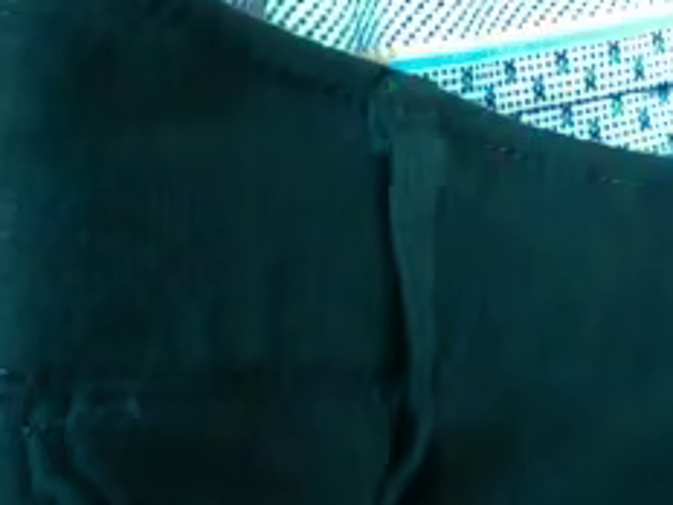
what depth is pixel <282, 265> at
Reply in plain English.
Estimated at 18.3 cm.

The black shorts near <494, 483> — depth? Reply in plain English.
Close to 19.3 cm.

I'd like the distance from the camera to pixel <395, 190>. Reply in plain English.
The camera is 18.9 cm from pixel <395, 190>.

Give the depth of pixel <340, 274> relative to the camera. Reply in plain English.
Pixel <340, 274> sits about 18.6 cm away.

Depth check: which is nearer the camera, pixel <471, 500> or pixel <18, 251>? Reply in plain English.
Should be pixel <18, 251>.

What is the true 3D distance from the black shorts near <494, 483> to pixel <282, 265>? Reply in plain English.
That's roughly 6.2 cm.

